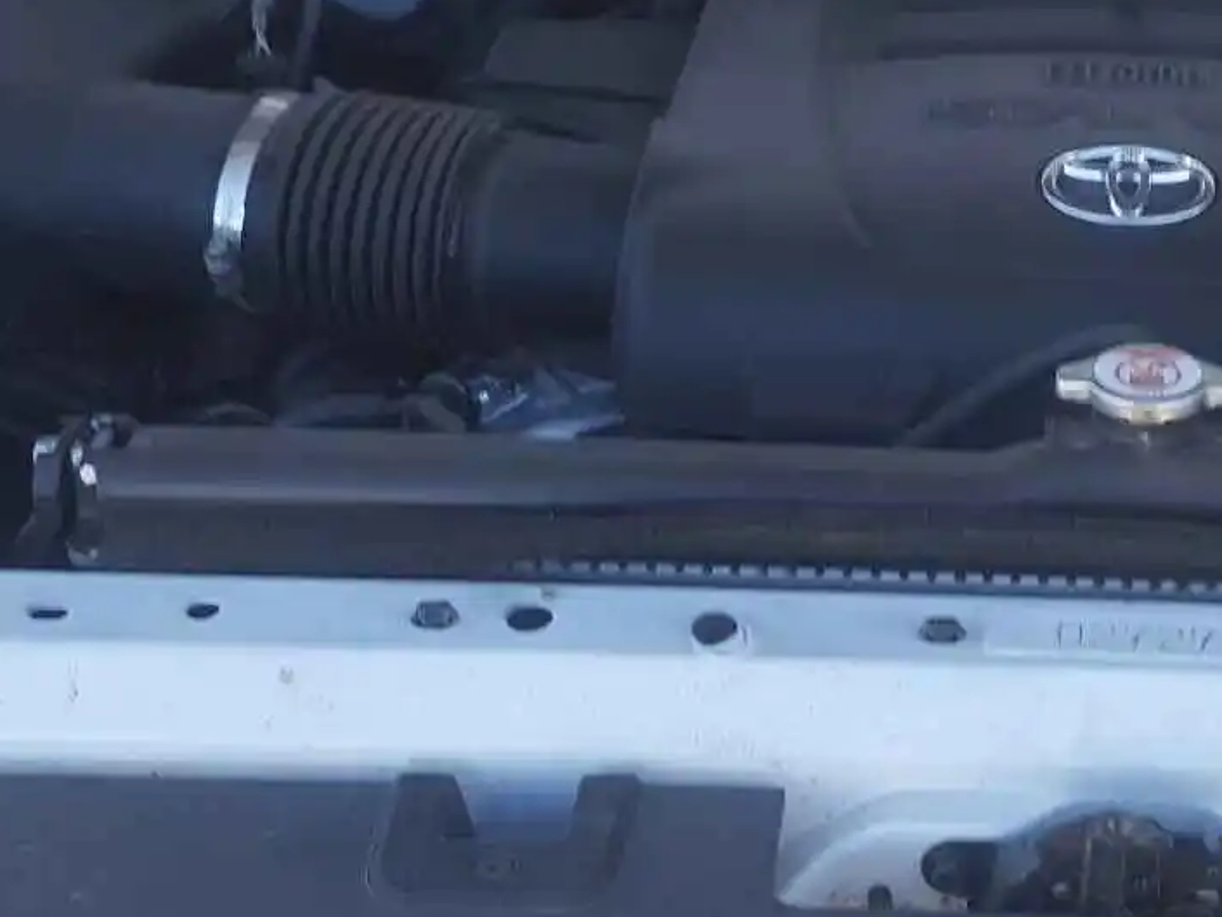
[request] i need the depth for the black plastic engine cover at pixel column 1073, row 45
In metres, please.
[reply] 2.14 m
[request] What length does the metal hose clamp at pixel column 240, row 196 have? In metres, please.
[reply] 0.11 m
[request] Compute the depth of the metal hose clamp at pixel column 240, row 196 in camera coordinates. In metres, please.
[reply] 2.11 m
